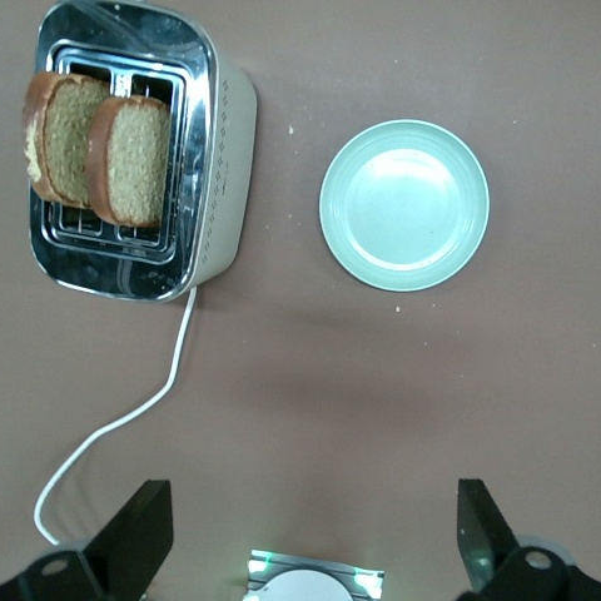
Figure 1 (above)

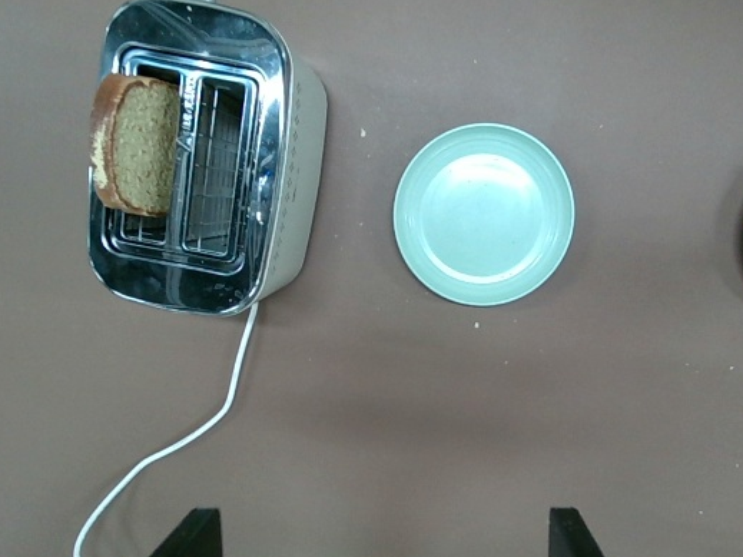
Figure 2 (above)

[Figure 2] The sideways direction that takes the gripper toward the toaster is left.
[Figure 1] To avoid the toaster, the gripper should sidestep right.
